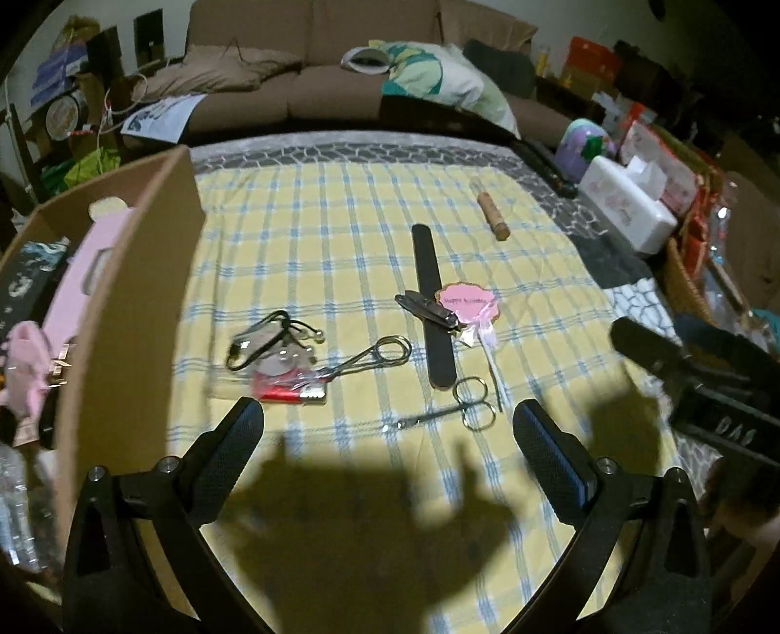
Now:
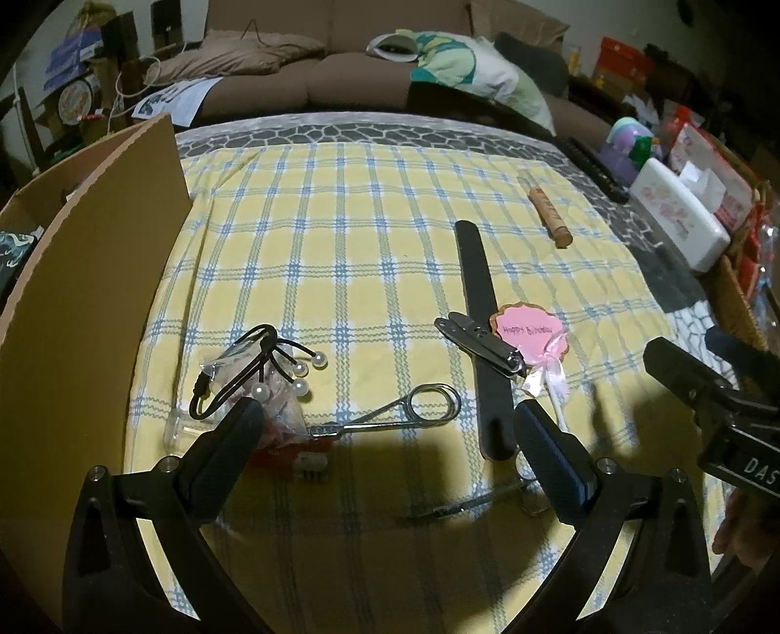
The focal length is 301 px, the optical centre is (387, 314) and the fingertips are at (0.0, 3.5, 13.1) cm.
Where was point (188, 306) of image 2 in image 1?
[215, 294]
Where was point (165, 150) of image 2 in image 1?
[186, 178]
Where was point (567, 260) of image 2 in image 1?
[506, 249]
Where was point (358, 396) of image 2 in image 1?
[343, 346]
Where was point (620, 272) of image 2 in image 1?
[556, 257]
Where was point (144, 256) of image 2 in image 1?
[171, 261]
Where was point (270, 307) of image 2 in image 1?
[278, 293]
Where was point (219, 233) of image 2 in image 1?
[231, 241]
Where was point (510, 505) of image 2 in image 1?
[455, 421]
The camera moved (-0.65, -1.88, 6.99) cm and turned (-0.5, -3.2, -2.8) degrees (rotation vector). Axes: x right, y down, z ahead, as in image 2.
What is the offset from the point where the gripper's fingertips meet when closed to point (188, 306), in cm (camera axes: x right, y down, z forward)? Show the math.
Match in image 1: (215, 294)
Lens distortion: too large to triangulate
Depth by eye ≈ 15.1 cm
Right of the camera ≈ -11.8 cm
Down from the camera ≈ -0.5 cm
From the fingertips = (right, down, depth) − fingertips = (-11.8, -0.5, 15.1) − (0.0, 3.5, 13.1) = (-11.8, -4.0, 2.0) cm
Is that point where the fingertips would close? no
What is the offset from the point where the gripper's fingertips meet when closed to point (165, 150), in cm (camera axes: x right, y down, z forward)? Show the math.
Match in image 1: (186, 178)
Lens distortion: too large to triangulate
Depth by eye ≈ 14.0 cm
Right of the camera ≈ -15.2 cm
Down from the camera ≈ -11.2 cm
From the fingertips = (right, down, depth) − fingertips = (-15.2, -11.2, 14.0) − (0.0, 3.5, 13.1) = (-15.2, -14.7, 0.9) cm
Is that point where the fingertips would close? no
